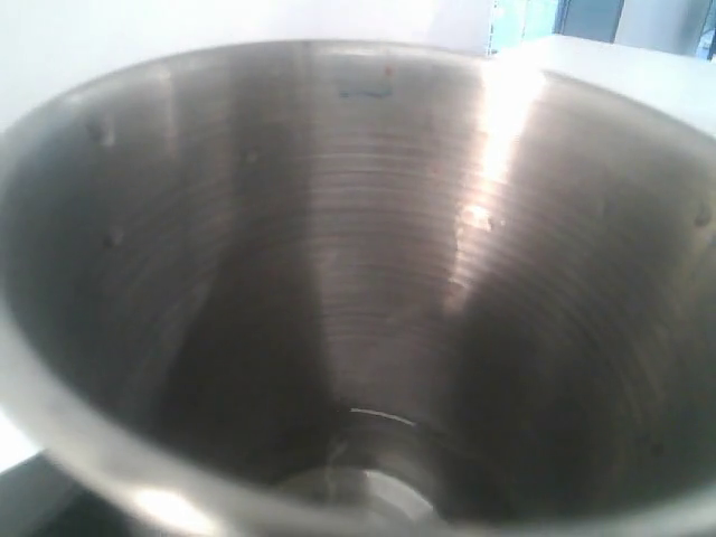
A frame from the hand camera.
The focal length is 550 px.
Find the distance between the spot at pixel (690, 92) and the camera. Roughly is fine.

61 centimetres

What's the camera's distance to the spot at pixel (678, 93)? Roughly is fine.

61 centimetres

